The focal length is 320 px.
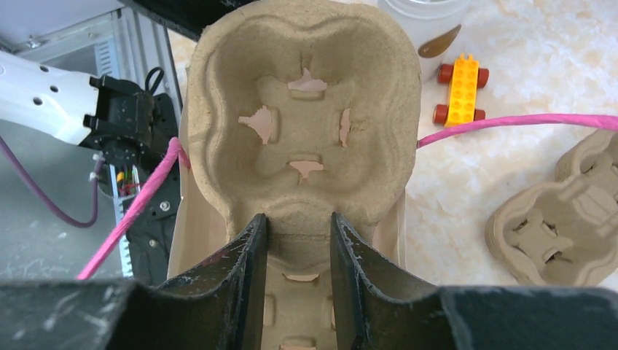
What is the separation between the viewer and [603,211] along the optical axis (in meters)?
0.314

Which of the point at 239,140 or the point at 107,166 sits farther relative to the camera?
the point at 107,166

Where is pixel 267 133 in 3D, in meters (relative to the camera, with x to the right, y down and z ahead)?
(-0.023, -0.024, 0.171)

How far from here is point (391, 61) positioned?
13.9 cm

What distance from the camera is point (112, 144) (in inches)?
13.90

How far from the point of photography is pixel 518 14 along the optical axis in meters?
0.472

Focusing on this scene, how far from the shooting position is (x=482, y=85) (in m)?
0.432

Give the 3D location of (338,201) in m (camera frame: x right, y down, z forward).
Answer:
(0.014, 0.012, 0.151)

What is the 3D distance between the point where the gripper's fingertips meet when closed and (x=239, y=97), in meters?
0.065

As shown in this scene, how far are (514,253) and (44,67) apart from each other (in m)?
0.510

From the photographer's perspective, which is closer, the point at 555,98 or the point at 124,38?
the point at 555,98

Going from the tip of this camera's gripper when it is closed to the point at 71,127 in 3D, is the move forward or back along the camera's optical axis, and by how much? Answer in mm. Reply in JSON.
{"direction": "forward", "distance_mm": 170}

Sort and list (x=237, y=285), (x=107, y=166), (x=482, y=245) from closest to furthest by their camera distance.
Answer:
(x=237, y=285), (x=482, y=245), (x=107, y=166)

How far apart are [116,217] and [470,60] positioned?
55.2 cm

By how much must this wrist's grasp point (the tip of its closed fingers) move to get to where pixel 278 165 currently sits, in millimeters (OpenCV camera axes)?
(-13, -27, 23)

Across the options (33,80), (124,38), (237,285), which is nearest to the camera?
(237,285)

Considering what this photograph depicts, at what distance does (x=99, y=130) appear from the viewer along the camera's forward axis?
327 mm

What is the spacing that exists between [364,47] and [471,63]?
1.179 ft

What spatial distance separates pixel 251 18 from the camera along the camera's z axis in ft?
0.428

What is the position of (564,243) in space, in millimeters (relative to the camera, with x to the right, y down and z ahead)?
(285, 74, 347)

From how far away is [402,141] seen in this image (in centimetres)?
14.2

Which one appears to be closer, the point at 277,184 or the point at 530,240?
the point at 277,184

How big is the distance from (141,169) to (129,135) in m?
0.116

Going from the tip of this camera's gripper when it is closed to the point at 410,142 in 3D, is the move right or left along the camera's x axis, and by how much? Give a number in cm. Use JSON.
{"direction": "right", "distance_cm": 5.0}

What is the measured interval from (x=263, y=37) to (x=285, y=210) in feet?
0.252

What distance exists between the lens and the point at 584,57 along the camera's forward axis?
0.441 metres

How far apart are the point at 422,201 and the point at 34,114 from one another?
0.441 m
